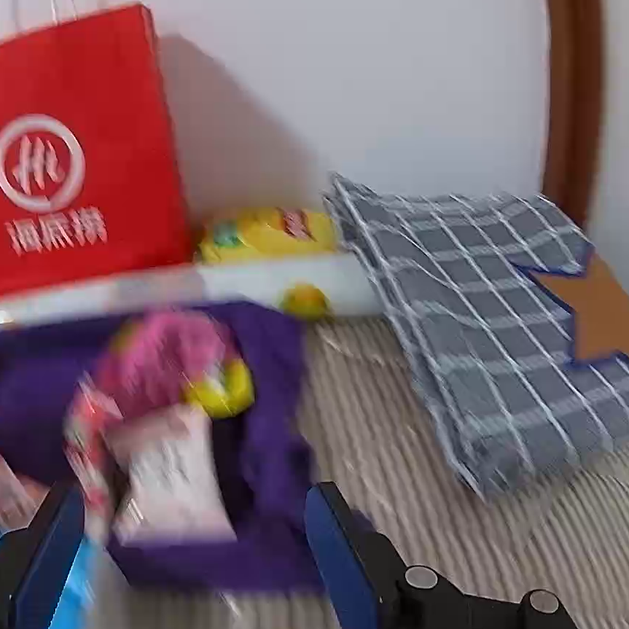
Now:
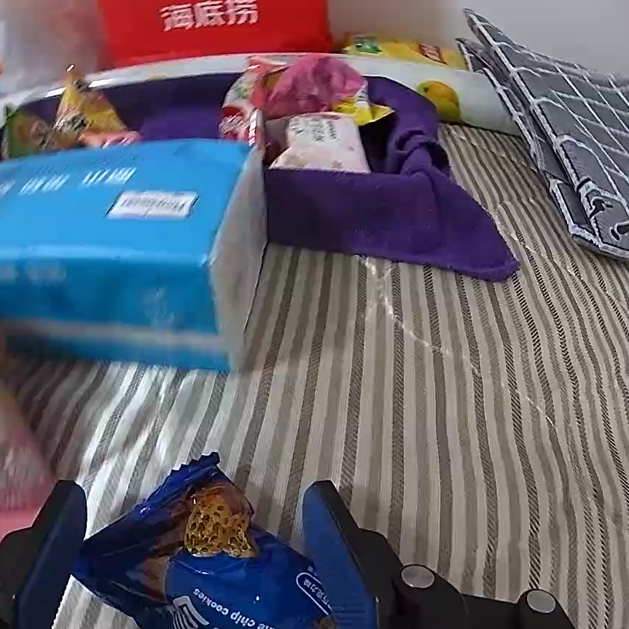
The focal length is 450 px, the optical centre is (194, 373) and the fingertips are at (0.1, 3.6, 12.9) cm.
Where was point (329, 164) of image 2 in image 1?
[179, 517]
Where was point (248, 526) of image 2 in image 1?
out of view
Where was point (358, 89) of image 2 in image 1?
[209, 358]
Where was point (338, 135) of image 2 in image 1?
[187, 470]
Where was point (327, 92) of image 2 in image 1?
[177, 372]
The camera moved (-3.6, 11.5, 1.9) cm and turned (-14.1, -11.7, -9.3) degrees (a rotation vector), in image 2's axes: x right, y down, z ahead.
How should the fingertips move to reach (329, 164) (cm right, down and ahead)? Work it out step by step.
Match in image 1: (179, 517)
Lens distortion: too large to triangulate
Depth ≈ 18.7 cm
Right of the camera ≈ 6.3 cm
Down from the camera ≈ -9.8 cm
From the fingertips = (right, down, depth) - fingertips = (6.3, -9.8, 18.7) - (0.1, 3.6, 12.9) = (6.2, -13.4, 5.8) cm
Between the fingers? no
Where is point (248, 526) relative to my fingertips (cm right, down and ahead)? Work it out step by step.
Match in image 1: out of view, so can't triangulate
Depth ≈ 11.1 cm
Right of the camera ≈ 1.4 cm
Down from the camera ≈ 4.0 cm
From the fingertips = (right, down, depth) - fingertips = (1.4, 4.0, 11.1) - (0.1, 3.6, 12.9) = (1.3, 0.4, -1.8) cm
Between the fingers? yes
